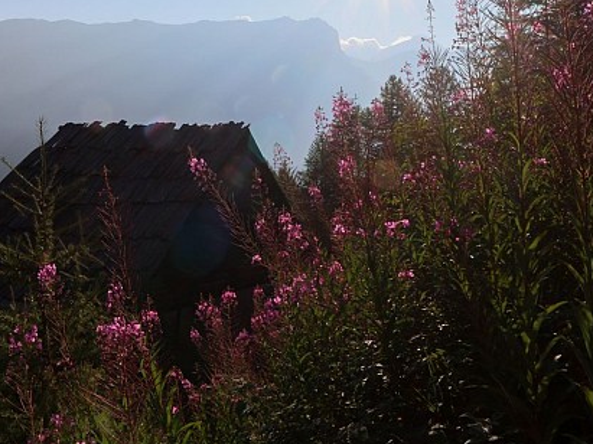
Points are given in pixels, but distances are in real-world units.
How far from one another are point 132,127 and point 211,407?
1139 cm

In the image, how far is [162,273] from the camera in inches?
435

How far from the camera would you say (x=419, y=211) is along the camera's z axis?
4636mm

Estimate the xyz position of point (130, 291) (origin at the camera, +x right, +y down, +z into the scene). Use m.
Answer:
(-0.96, 0.40, 3.81)

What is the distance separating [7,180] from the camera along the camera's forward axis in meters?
15.2

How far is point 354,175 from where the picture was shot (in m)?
4.28

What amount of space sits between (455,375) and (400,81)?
3312 millimetres

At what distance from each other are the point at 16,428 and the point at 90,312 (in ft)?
4.59

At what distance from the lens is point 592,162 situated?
2.98m

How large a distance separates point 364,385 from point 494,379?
91cm

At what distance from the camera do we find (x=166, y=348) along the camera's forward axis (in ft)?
35.9

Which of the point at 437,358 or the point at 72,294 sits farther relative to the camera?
the point at 72,294

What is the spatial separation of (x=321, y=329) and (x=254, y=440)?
0.79 metres

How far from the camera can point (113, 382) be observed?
10.3ft

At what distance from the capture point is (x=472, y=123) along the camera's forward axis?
432cm

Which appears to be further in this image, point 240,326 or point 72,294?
point 240,326

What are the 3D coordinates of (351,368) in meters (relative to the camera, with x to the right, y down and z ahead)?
(0.31, 0.84, 3.92)

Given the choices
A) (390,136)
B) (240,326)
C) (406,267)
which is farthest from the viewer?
(240,326)

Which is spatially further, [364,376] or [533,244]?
[364,376]

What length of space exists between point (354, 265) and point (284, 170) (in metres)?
1.25

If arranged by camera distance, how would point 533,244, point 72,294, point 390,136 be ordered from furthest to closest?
point 72,294 → point 390,136 → point 533,244

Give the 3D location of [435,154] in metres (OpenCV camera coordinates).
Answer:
(0.96, -0.47, 4.68)

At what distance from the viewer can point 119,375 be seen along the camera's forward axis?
301 cm
